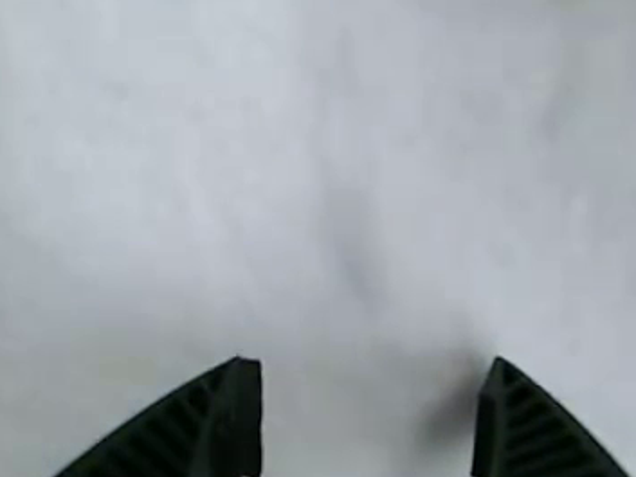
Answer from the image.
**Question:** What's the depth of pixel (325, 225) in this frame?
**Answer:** 135 millimetres

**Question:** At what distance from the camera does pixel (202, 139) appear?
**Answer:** 136 millimetres

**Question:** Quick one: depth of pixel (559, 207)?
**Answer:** 130 millimetres

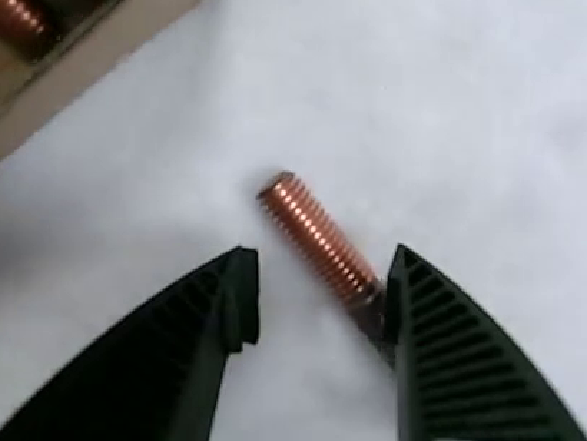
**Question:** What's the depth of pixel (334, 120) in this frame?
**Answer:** 127 millimetres

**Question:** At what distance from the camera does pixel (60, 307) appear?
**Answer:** 144 millimetres

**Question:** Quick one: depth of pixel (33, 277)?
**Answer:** 142 millimetres

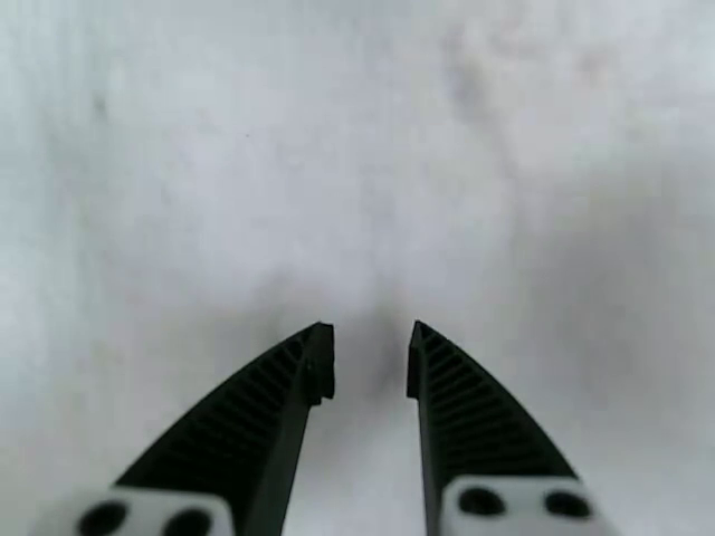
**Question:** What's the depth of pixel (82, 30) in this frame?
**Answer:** 149 millimetres

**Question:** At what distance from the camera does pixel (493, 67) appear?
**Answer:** 130 millimetres

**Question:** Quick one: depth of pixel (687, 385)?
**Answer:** 121 millimetres

